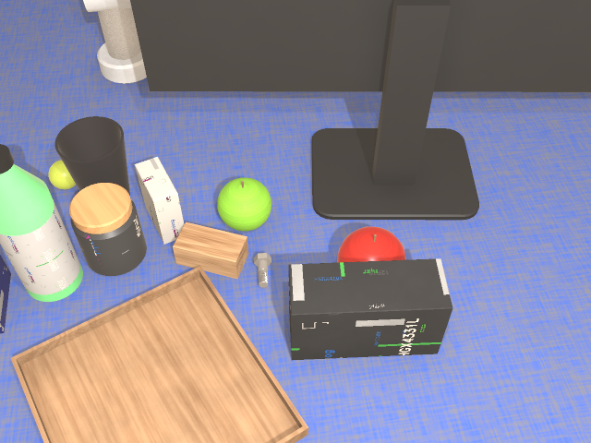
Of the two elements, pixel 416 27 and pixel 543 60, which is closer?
pixel 416 27

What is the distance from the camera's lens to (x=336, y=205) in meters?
0.86

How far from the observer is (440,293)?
667 mm

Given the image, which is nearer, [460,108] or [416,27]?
[416,27]

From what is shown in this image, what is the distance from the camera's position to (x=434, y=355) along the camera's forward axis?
72.8 centimetres

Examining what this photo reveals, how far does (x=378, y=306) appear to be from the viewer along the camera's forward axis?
2.155ft

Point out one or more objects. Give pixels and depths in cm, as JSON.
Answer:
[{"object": "jar", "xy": [108, 229], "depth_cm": 73.1}, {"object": "bolt", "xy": [262, 268], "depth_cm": 78.6}]

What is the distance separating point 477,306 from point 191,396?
13.53 inches

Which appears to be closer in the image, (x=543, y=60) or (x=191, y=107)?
(x=543, y=60)

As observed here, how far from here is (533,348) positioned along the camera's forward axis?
2.406 ft

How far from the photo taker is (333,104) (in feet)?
3.29

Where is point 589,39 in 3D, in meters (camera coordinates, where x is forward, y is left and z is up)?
(0.735, -0.330, 0.205)

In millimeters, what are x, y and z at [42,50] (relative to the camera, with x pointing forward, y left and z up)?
(1093, 422, 286)

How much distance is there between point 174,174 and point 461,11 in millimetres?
432

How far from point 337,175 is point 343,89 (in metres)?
0.14

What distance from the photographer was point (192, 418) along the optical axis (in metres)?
0.68

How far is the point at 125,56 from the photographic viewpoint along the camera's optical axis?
1015mm

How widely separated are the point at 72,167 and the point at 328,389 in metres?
0.40
